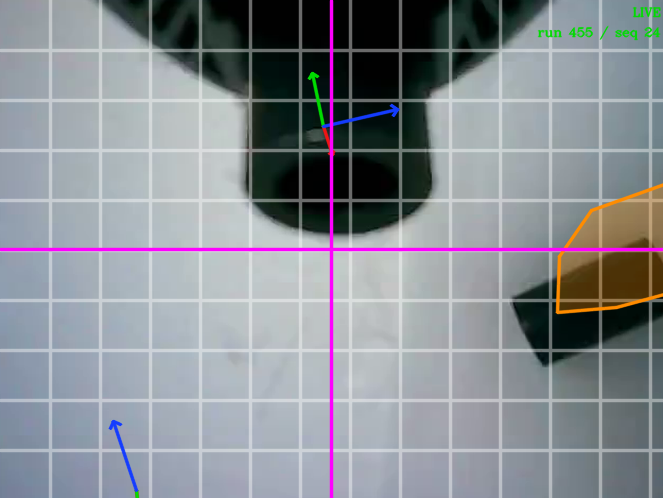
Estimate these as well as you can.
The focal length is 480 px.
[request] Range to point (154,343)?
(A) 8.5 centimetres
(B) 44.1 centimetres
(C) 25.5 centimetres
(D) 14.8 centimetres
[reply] (C) 25.5 centimetres
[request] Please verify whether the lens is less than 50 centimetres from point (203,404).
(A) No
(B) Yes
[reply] (B) Yes
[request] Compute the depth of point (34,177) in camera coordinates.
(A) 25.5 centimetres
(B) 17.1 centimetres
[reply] (A) 25.5 centimetres
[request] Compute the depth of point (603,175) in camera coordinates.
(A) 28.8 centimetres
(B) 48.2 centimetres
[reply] (A) 28.8 centimetres
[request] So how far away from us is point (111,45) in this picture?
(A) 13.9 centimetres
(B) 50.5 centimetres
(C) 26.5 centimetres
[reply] (C) 26.5 centimetres
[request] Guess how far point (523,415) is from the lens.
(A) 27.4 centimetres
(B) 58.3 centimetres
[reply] (A) 27.4 centimetres
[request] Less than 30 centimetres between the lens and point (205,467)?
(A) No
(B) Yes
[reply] (B) Yes
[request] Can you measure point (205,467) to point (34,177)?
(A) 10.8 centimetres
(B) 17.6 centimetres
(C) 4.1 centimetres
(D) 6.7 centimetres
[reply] (B) 17.6 centimetres
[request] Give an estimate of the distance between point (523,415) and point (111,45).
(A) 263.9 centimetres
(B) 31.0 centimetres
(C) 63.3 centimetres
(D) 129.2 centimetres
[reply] (B) 31.0 centimetres
